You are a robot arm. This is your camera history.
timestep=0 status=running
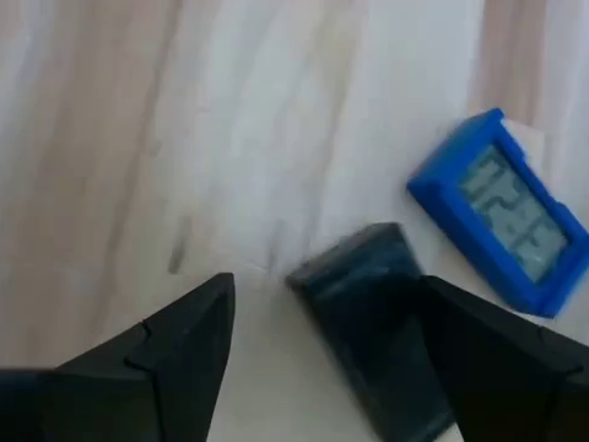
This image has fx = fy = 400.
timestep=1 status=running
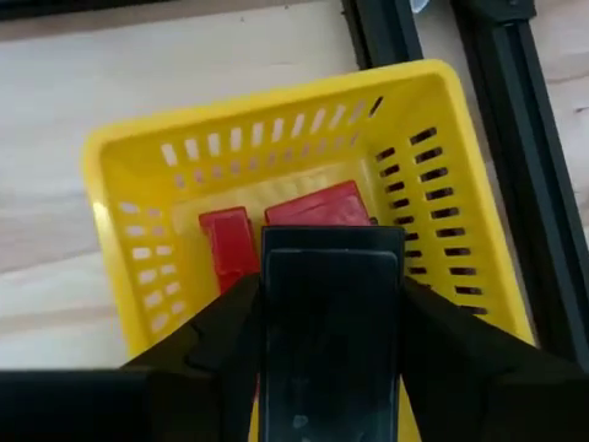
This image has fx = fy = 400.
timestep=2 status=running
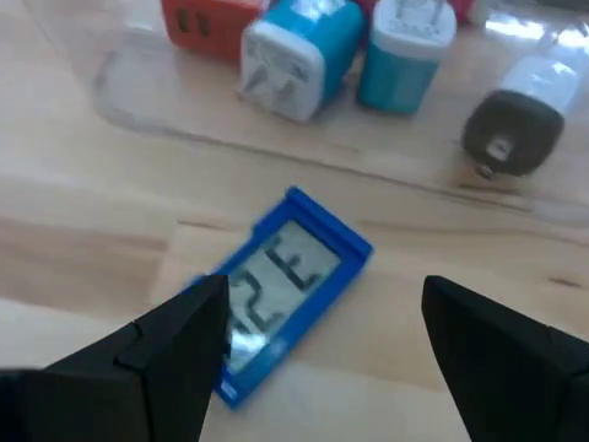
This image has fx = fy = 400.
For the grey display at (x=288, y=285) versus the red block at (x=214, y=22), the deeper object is the red block.
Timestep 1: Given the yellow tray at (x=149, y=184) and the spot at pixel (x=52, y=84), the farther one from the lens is the spot at pixel (x=52, y=84).
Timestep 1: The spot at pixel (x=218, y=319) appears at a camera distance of 76 mm.
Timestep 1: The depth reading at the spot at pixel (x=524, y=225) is 183 mm.
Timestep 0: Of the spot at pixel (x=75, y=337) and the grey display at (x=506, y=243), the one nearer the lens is the spot at pixel (x=75, y=337).
